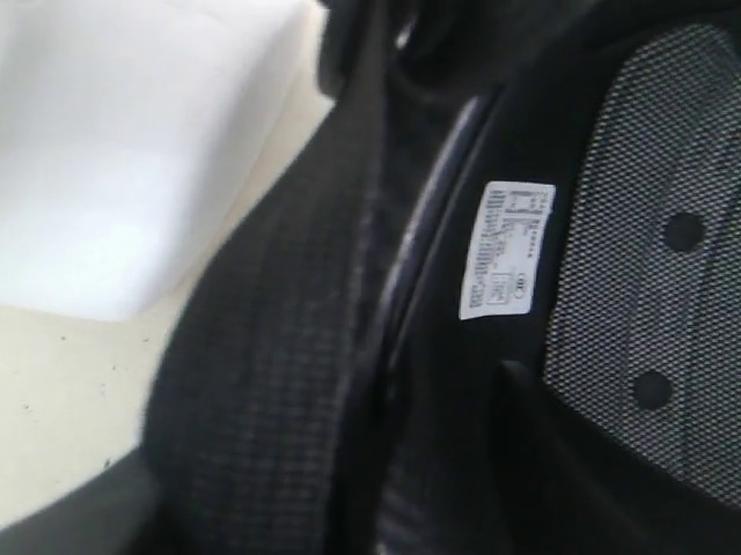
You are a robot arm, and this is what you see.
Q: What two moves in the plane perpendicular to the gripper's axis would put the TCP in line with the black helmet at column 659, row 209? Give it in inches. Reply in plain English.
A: The sideways and vertical offset from the gripper's axis to the black helmet at column 659, row 209 is 3.5 inches right and 0.9 inches up.
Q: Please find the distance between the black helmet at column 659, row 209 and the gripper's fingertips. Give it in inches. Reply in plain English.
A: Measured at the fingertips, my distance to the black helmet at column 659, row 209 is 4.5 inches.
